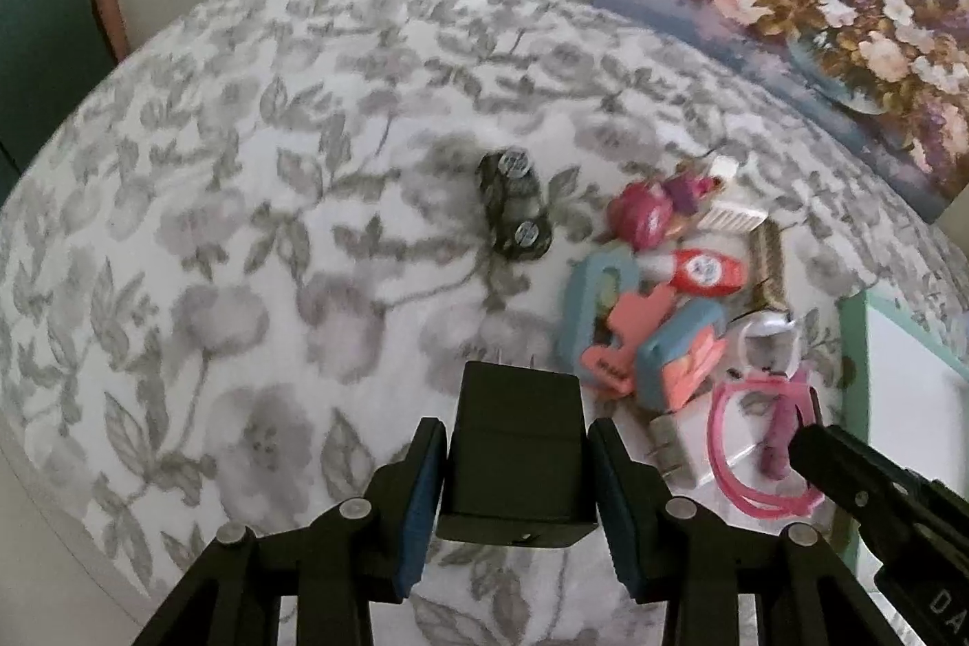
Q: Is the black toy car at column 514, row 203 more than 77 millimeters in width?
A: no
Q: where is the white charger at column 679, row 447 relative to the black toy car at column 514, row 203 in camera left/right, up/down, forward/back terms? Answer in mm. Roughly is fine.
A: 80 millimeters to the right, 126 millimeters down, 38 millimeters back
Q: Which way, left or right, should the black plug adapter at column 514, row 455 be dragged across the image to reach the white charger at column 679, row 447?
A: right
Q: If the robot picked up the black plug adapter at column 514, row 455, which way would it have to carry it in the image to reach the black toy car at column 514, row 203, down or up?
A: up
Q: Tell me whether the black plug adapter at column 514, row 455 has to head closer to the camera or farther from the camera to reach the white charger at column 679, row 447.
A: farther
